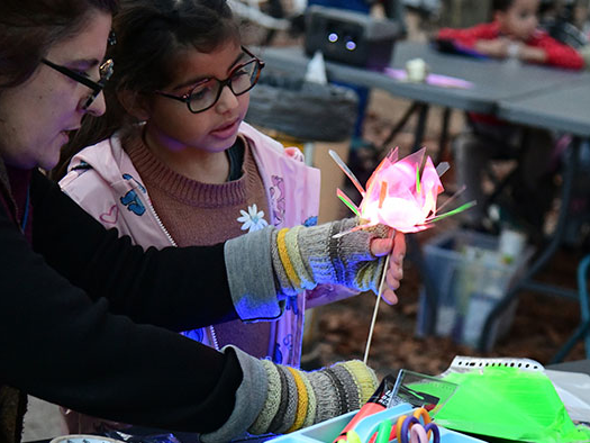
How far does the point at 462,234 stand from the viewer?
451 cm

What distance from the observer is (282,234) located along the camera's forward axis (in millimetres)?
1562

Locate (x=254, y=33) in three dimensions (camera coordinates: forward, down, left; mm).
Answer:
(2018, -437, 94)

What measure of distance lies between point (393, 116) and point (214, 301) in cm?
770

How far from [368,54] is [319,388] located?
3.14 metres

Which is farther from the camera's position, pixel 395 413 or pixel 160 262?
pixel 160 262

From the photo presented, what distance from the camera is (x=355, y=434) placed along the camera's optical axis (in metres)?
1.15

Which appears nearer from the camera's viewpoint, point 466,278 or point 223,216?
point 223,216

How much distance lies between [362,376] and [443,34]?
14.7 feet

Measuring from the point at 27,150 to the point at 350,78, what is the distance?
3.05m

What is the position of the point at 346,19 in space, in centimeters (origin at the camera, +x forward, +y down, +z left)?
(431, -100, -26)

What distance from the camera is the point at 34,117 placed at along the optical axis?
1206mm

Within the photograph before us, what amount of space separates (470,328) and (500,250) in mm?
468

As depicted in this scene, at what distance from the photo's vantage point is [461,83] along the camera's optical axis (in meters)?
4.19

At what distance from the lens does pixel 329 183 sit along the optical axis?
3437mm

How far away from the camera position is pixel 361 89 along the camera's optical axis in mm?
5735

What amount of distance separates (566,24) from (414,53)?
2.80m

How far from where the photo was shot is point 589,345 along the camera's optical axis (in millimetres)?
3427

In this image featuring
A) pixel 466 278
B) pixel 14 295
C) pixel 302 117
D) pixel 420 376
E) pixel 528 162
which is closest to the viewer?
pixel 14 295

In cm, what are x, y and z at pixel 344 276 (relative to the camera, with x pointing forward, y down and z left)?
(154, 10, -9)

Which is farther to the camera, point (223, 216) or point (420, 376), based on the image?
point (223, 216)

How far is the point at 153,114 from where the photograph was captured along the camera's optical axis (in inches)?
71.8

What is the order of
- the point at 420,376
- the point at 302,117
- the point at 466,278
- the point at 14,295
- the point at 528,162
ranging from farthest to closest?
the point at 528,162 > the point at 466,278 > the point at 302,117 > the point at 420,376 > the point at 14,295
